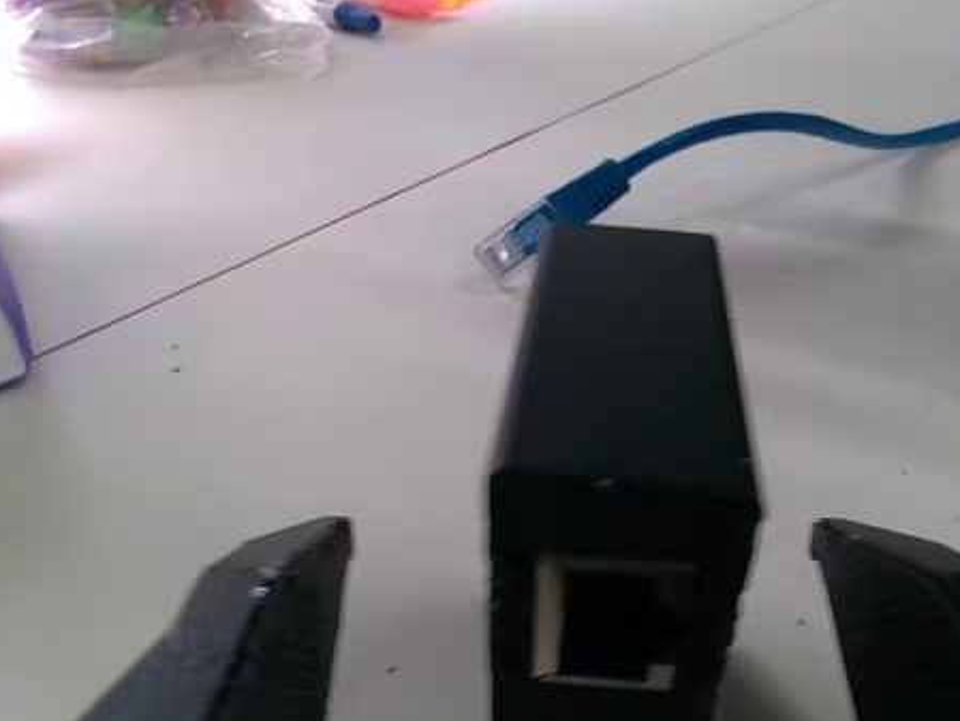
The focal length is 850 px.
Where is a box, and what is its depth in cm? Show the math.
Pixel: (625, 550)
Edges: (488, 549), (747, 575)
Span in pixels = √((747 − 488)² + (575 − 549)²) = 260 px
Physical span ≈ 2.2 cm
Depth = focal length × physical span ÷ span in pixels = 850 × 2.2 ÷ 260 = 7.2 cm
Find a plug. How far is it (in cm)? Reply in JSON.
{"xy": [516, 240], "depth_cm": 20.3}
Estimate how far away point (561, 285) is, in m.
0.101
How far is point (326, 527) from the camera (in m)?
0.095
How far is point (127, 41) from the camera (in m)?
0.386
